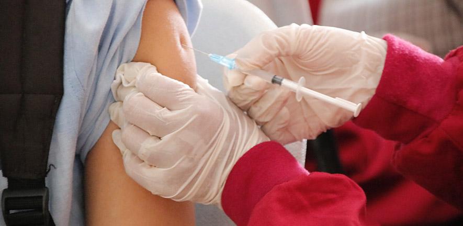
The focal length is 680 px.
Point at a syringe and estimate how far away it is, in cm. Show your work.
Position in the image: (285, 83)
Edges: (182, 44), (359, 110)
Apparent size = sqrt((359 - 182)^2 + (110 - 44)^2) = 189 px
True size ≈ 13.2 cm
Depth = focal length * true size / apparent size = 680 * 13.2 / 189 = 47.5 cm
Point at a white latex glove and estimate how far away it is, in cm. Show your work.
Position in the image: (319, 71)
Edges: (230, 98), (385, 54)
Apparent size = sqrt((385 - 230)^2 + (98 - 54)^2) = 161 px
True size ≈ 12.2 cm
Depth = focal length * true size / apparent size = 680 * 12.2 / 161 = 51.5 cm
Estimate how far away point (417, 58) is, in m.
0.516
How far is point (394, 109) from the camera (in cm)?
52.1
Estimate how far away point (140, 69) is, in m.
0.478
